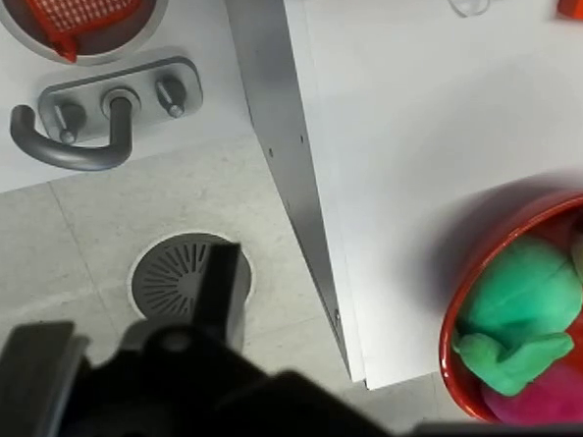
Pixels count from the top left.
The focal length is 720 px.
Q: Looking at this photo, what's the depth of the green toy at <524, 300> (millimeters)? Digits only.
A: 361
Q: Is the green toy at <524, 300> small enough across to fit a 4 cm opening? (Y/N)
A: N
